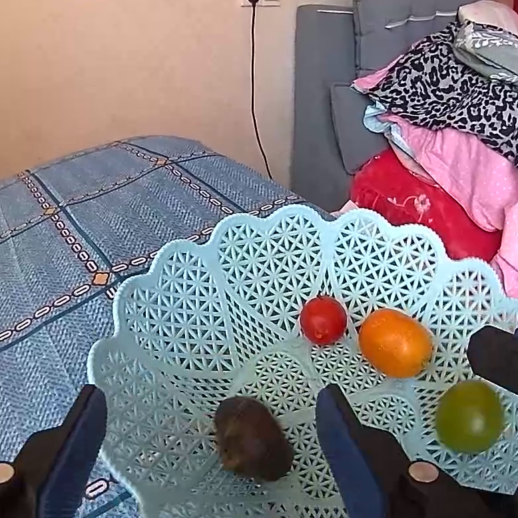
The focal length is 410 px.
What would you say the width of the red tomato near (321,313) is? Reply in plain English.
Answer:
The width of the red tomato near (321,313) is 2.8 centimeters.
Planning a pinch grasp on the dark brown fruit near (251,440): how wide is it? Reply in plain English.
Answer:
Width-wise, the dark brown fruit near (251,440) comes in at 2.8 centimeters.
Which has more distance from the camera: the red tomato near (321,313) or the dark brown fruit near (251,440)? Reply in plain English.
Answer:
Between the dark brown fruit near (251,440) and the red tomato near (321,313), the more distant from the lens is the red tomato.
